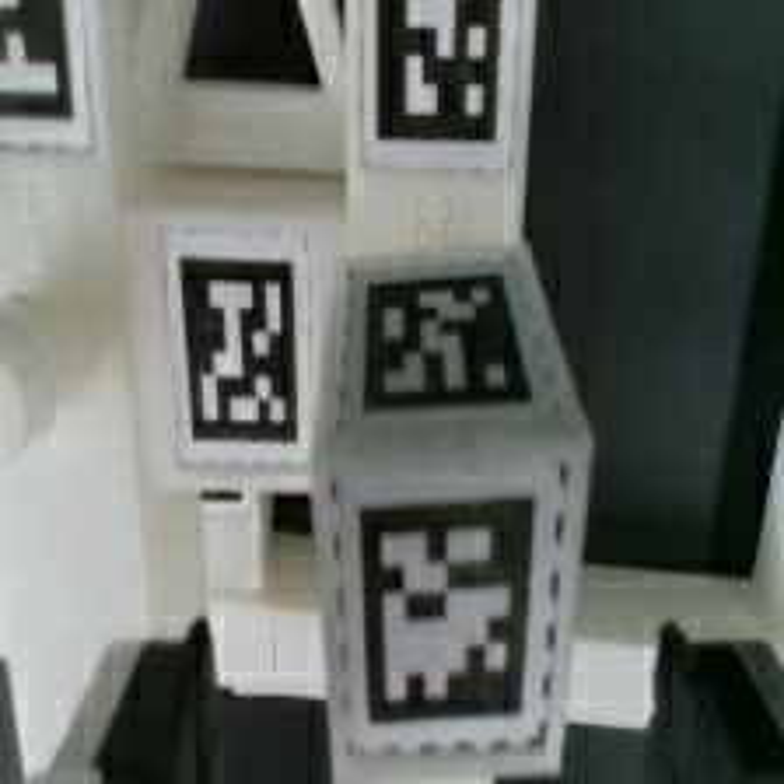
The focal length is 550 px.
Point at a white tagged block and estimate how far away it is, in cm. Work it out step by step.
Location: (453, 460)
Edges: (316, 514), (582, 514)
Span in pixels = 582 − 316 = 266 px
True span ≈ 3.1 cm
Depth = focal length × true span ÷ span in pixels = 550 × 3.1 ÷ 266 = 6.4 cm
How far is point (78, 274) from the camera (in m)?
0.098
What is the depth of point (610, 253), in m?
0.197
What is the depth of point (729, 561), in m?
0.224
